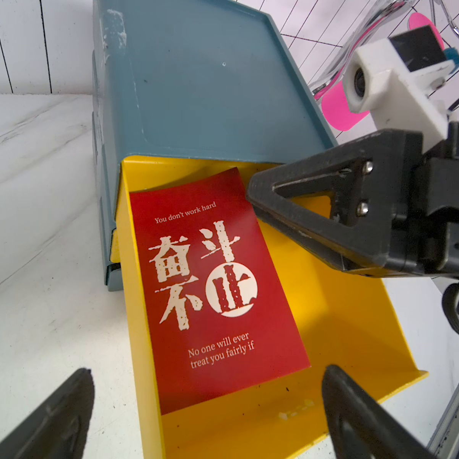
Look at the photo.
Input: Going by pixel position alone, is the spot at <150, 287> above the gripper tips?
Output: Yes.
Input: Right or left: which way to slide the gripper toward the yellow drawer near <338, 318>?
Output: Right.
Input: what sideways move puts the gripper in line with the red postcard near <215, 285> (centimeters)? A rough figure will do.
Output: 1 centimetre right.
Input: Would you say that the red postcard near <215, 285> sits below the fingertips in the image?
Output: No.
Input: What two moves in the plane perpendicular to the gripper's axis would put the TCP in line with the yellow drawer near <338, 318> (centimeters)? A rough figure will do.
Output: It's 12 centimetres right and 7 centimetres down in the gripper's frame.
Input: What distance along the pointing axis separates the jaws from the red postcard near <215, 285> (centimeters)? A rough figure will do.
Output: About 5 centimetres.
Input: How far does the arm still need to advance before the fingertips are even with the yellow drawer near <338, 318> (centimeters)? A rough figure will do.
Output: About 10 centimetres.
